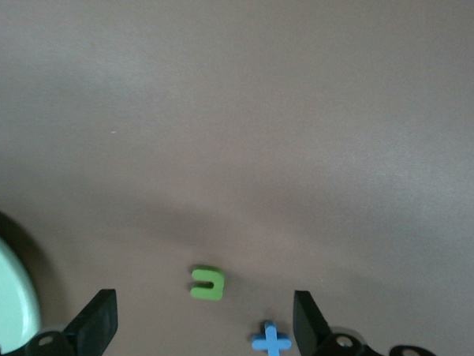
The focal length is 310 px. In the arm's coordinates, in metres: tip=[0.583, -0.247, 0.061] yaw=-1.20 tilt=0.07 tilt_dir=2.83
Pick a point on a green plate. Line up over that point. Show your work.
Green plate: at (5, 319)
Where the gripper would land: (214, 262)
Gap right in the picture ~ -0.171 m
Gap up in the picture ~ -0.047 m
Picture right, in the arm's axes = (cos(yaw), sin(yaw)) = (cos(-1.20), sin(-1.20)) = (0.362, -0.932)
Picture up, in the arm's axes = (-sin(yaw), cos(yaw)) = (0.932, 0.362)
Move = gap right * picture right + gap up * picture up = -0.171 * (0.362, -0.932) + (-0.047) * (0.932, 0.362) = (-0.106, 0.142) m
Goal = tip + move = (0.583, -0.247) + (-0.106, 0.142) = (0.477, -0.105) m
Length of the move = sqrt((-0.106)**2 + 0.142**2) = 0.177 m
Lined up before moving (within 0.02 m)? 0.177 >= 0.02, so no
